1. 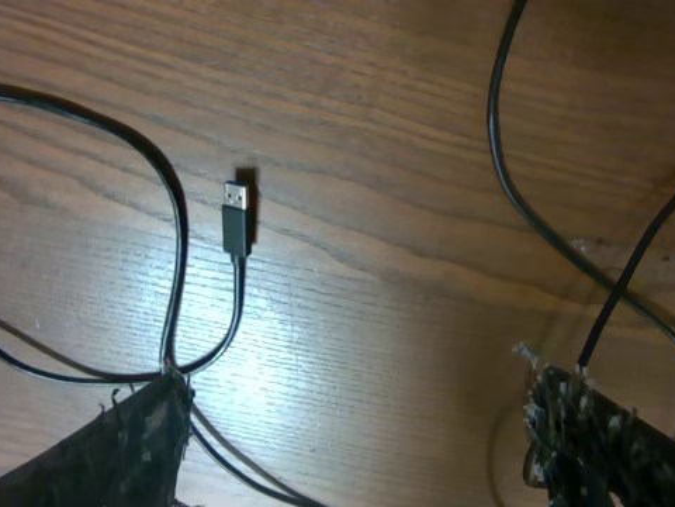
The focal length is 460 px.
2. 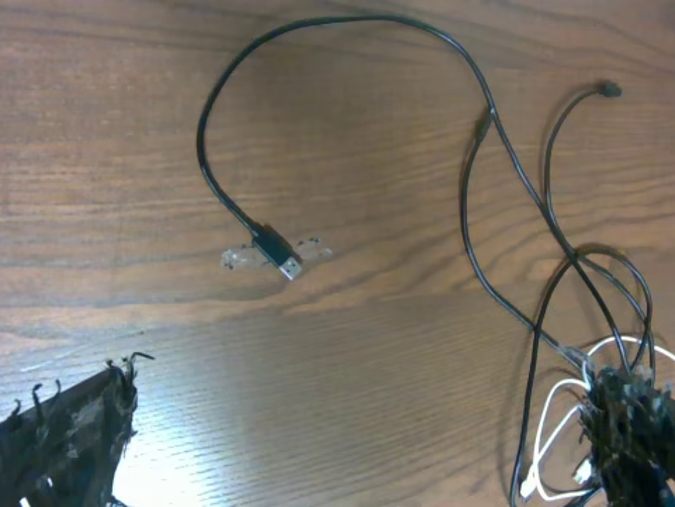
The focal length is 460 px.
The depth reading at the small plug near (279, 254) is thirteen inches.
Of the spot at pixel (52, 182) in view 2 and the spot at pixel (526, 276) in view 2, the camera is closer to the spot at pixel (52, 182) in view 2.
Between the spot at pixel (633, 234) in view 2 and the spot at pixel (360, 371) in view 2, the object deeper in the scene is the spot at pixel (633, 234) in view 2.
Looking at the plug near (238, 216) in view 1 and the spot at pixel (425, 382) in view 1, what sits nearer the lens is the plug near (238, 216) in view 1.
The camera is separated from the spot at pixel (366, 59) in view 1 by nine inches.
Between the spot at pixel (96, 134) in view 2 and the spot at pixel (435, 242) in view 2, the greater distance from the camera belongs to the spot at pixel (435, 242) in view 2.
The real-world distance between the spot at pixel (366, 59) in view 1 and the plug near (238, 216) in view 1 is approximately four inches.
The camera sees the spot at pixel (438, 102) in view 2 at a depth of fifteen inches.
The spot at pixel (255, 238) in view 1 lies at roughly ten inches from the camera.
